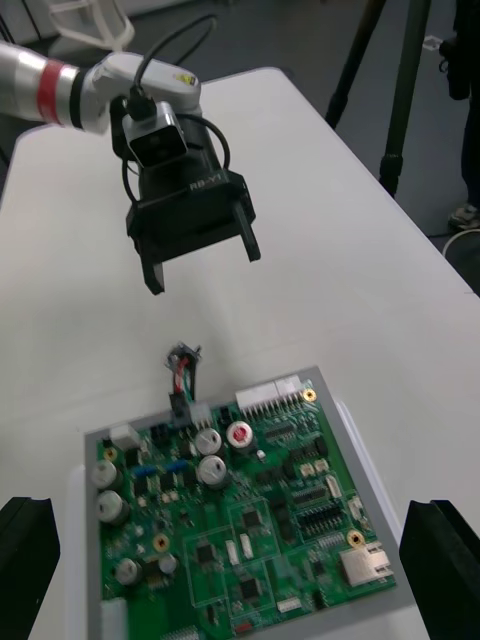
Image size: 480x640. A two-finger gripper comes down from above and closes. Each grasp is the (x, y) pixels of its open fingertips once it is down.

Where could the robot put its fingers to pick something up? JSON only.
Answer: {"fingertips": [[185, 451], [266, 437]]}

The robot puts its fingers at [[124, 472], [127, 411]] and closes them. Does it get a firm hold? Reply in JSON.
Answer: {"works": true}

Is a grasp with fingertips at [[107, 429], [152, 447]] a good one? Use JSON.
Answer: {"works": true}

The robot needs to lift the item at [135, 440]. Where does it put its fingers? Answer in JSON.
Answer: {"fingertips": [[106, 444], [151, 436]]}

